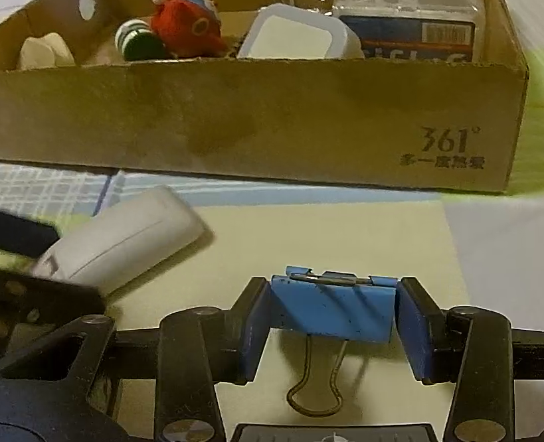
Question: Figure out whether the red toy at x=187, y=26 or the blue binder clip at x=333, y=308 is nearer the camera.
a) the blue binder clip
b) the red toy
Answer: a

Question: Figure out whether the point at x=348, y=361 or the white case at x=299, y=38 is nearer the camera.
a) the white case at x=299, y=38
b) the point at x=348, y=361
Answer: b

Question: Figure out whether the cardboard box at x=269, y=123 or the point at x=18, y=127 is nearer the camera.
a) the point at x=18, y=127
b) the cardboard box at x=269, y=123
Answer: b

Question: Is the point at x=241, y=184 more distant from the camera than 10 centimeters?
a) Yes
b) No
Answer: a

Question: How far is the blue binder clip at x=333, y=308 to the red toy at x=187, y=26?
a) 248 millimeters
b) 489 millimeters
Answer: a

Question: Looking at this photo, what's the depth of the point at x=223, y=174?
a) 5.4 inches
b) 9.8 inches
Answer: b

